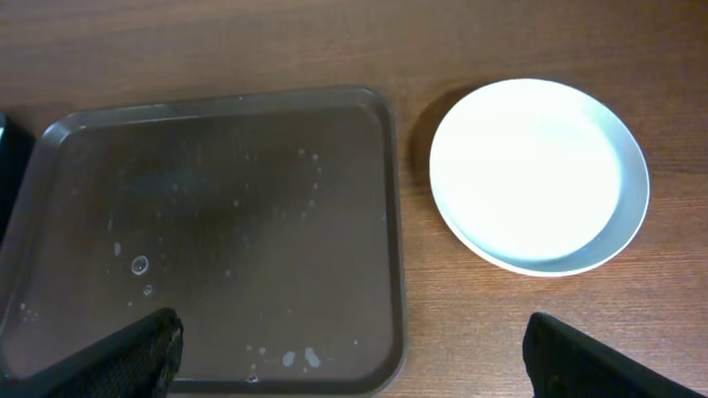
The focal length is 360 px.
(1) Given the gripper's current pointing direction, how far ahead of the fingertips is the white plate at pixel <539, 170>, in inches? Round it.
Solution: The white plate at pixel <539, 170>: 10 inches.
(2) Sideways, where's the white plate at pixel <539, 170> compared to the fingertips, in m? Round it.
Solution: From here, 0.18 meters right.
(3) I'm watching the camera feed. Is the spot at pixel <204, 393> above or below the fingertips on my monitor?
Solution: In the image, the spot at pixel <204, 393> is below the fingertips.
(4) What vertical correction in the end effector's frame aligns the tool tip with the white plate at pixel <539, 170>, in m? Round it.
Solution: The gripper should go 0.05 meters down.
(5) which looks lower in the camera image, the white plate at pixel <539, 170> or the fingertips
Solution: In the camera image, the fingertips appear lower than the white plate at pixel <539, 170>.
